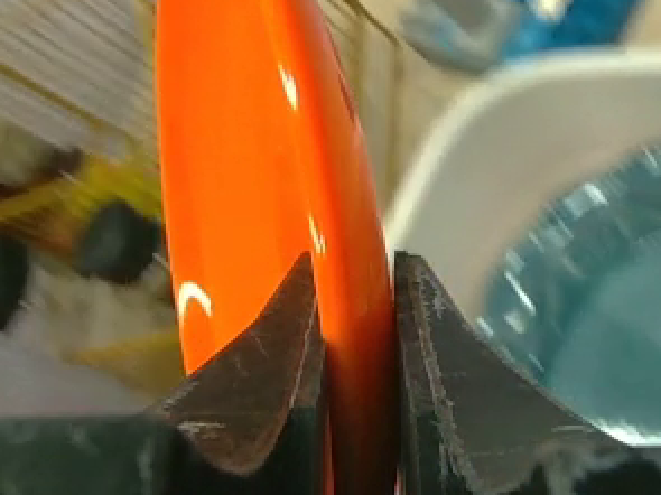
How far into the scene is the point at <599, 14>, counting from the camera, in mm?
406 mm

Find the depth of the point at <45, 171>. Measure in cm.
45 cm

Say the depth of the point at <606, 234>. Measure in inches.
15 in

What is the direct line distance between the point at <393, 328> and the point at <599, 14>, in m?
0.34 m

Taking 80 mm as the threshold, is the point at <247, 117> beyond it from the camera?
yes

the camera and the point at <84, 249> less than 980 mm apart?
yes

